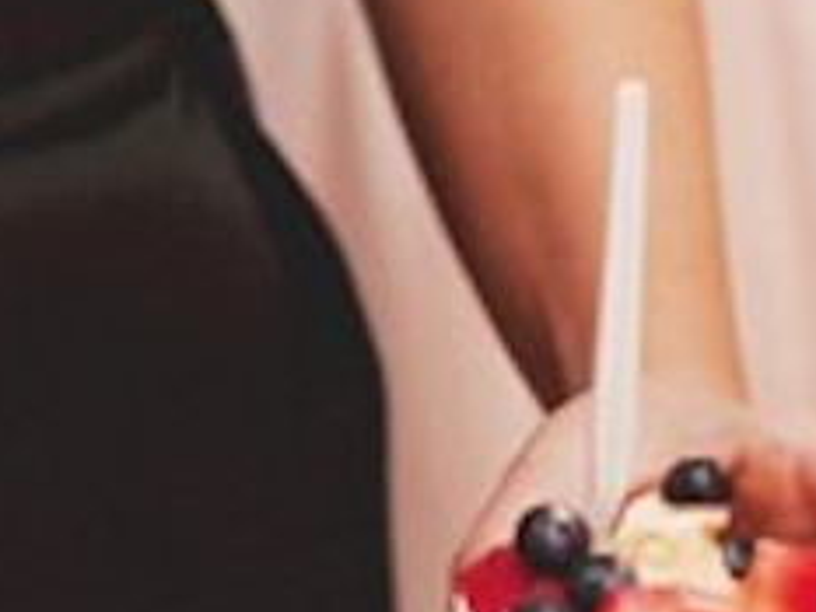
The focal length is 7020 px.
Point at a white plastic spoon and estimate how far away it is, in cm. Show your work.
Pixel: (621, 309)
Opposite edges: (604, 529), (635, 78)
Apparent size = sqrt((635 - 604)^2 + (529 - 78)^2) = 452 px
Physical size: about 10.2 cm
Depth = focal length * physical size / apparent size = 7020 * 10.2 / 452 = 158.4 cm
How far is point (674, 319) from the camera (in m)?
1.782
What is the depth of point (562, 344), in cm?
186.4
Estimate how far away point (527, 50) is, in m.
1.869
